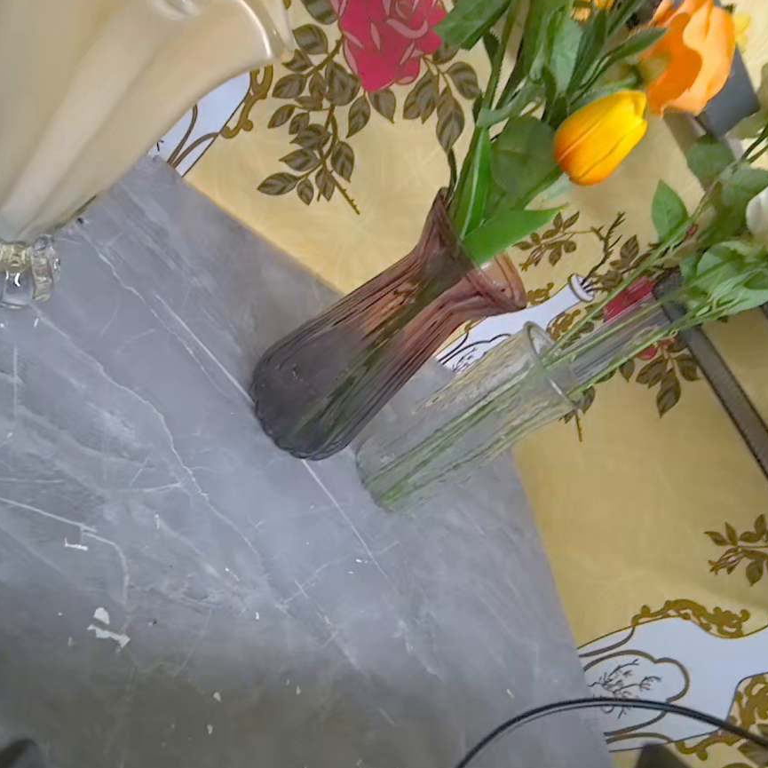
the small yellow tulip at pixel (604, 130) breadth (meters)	0.03
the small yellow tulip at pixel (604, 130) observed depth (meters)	0.30
